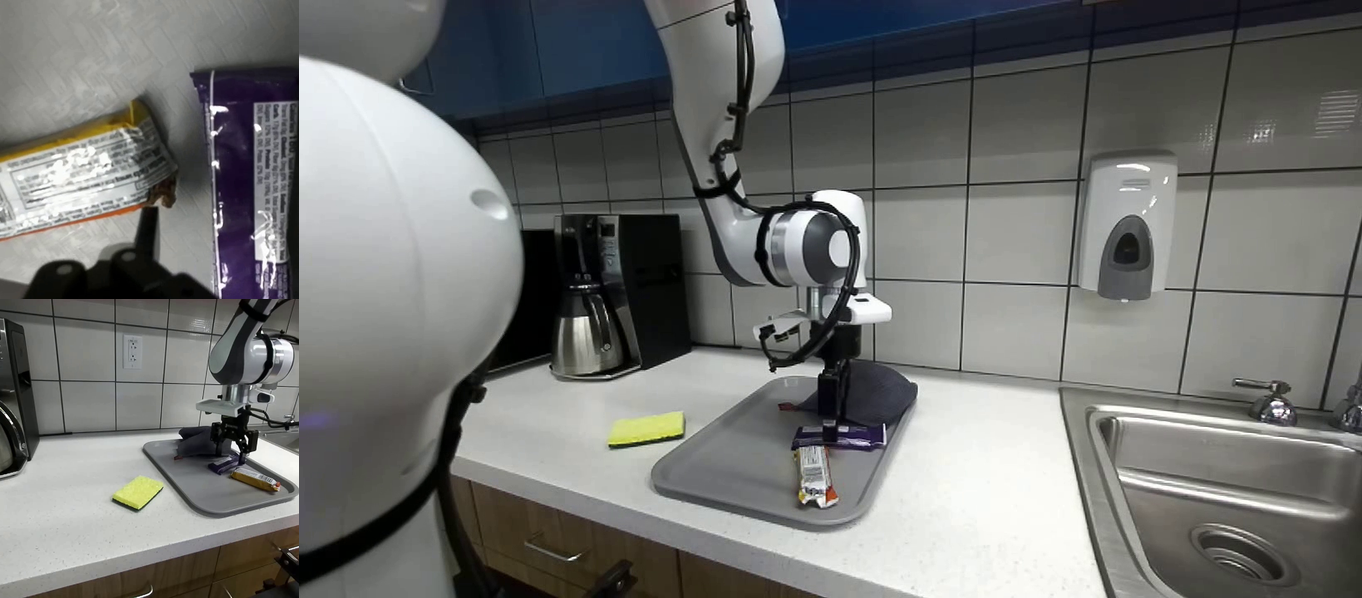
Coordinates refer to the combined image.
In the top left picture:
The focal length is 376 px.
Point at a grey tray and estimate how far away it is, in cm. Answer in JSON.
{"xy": [27, 65], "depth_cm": 17.3}
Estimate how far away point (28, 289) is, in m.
0.101
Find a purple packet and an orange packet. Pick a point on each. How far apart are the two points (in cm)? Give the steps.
Purple packet: pixel (249, 178), depth ~ 16.1 cm
Orange packet: pixel (53, 176), depth ~ 16.1 cm
Gap in the image plane ~ 8.4 cm
Depth gap = 16.1 - 16.1 = 0.0 cm
Straight-line distance = sqrt(gap in the image plane**2 + depth gap**2) = sqrt(8.4**2 + 0.0**2) = 8.4 cm
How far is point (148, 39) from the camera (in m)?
0.164
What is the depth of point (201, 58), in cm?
16.5
